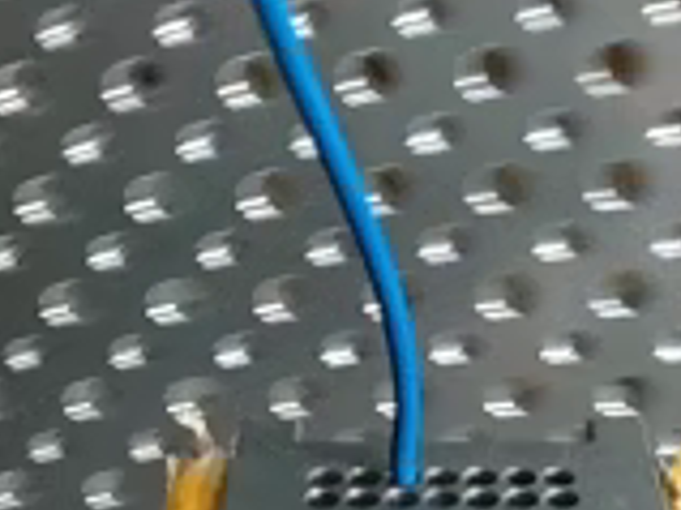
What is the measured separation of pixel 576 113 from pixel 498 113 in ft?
0.042

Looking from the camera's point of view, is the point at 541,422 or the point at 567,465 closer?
the point at 567,465

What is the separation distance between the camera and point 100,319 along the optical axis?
24.0cm

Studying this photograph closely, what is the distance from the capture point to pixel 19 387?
24.8 cm

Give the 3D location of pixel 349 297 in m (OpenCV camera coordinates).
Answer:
(0.002, 0.008, 0.231)

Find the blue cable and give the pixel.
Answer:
(336,135)

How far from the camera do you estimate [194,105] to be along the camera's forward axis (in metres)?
0.222

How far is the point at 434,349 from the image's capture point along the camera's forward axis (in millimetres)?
234

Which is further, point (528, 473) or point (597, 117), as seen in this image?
point (597, 117)

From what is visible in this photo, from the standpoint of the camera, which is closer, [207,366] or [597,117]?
[597,117]

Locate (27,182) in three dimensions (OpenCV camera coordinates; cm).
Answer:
(-5.5, -1.3, 23.2)

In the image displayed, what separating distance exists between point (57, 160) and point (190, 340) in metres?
0.040

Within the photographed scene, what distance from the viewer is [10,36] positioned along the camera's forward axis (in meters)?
0.222

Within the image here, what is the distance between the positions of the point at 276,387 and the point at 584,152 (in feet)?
0.237

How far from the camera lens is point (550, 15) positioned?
0.207m

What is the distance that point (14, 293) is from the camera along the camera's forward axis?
241 mm

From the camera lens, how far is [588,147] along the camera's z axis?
0.214m

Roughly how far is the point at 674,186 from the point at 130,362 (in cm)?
10.5
